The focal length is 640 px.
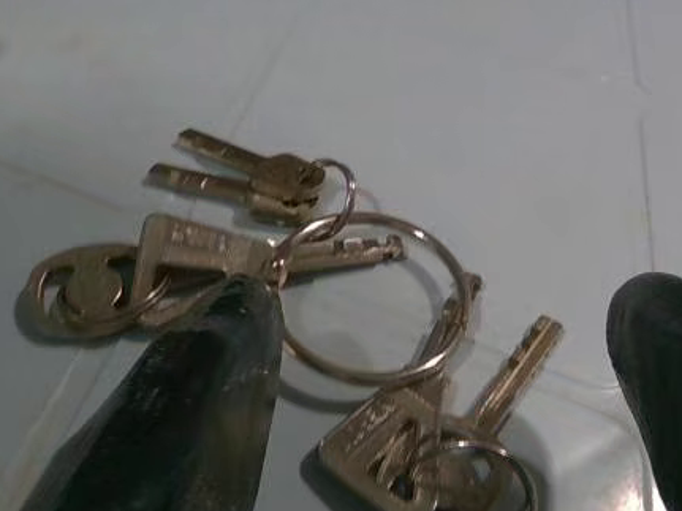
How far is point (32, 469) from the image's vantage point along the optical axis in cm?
10.7

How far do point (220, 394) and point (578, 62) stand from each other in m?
0.172

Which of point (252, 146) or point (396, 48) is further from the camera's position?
point (396, 48)

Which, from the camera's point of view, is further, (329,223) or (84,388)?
(329,223)

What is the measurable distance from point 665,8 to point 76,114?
0.203 m

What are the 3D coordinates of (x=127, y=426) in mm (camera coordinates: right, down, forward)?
(-21, 17, 65)

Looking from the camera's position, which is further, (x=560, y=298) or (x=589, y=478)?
(x=560, y=298)

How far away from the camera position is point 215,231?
0.440 ft

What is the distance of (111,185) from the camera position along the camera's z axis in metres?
0.146

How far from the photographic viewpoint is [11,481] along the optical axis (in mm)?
105

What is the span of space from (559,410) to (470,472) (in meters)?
0.023

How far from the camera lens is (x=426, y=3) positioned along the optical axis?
0.211 metres

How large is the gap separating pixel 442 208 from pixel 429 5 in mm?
94

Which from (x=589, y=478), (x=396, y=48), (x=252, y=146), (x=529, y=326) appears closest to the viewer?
(x=589, y=478)

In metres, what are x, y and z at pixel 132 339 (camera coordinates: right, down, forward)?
(-0.039, 0.016, 0.123)

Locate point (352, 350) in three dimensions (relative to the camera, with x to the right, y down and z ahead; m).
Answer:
(0.002, 0.018, 0.124)

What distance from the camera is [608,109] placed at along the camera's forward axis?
0.602ft

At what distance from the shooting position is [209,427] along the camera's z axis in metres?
0.069

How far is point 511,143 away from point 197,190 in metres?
0.083

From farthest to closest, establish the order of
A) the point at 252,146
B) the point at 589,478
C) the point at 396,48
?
the point at 396,48 → the point at 252,146 → the point at 589,478

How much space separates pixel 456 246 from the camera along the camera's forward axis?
0.143 m

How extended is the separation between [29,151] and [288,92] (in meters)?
0.064

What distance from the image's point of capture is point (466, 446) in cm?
11.1
